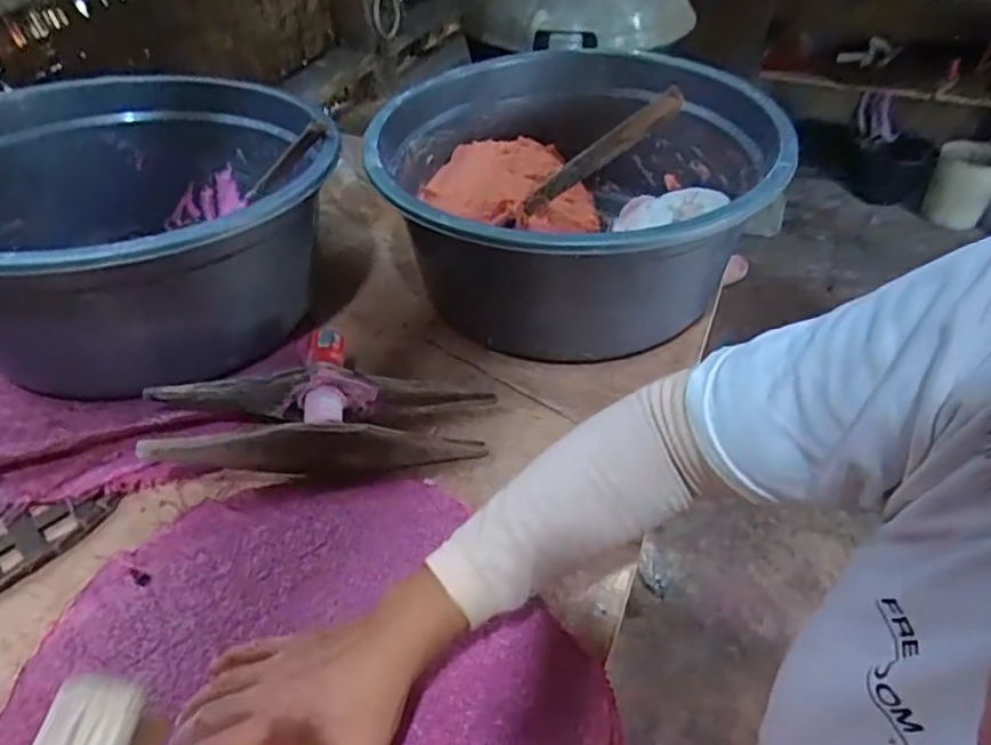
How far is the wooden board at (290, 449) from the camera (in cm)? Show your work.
Opposite edges: (135, 449), (487, 449)
True span ~ 28.6 cm
Span in the image = 487 - 135 = 352 px
Focal length ~ 650 px
Distance from the camera = focal length * true span / span in the image = 650 * 28.6 / 352 = 52.8 cm
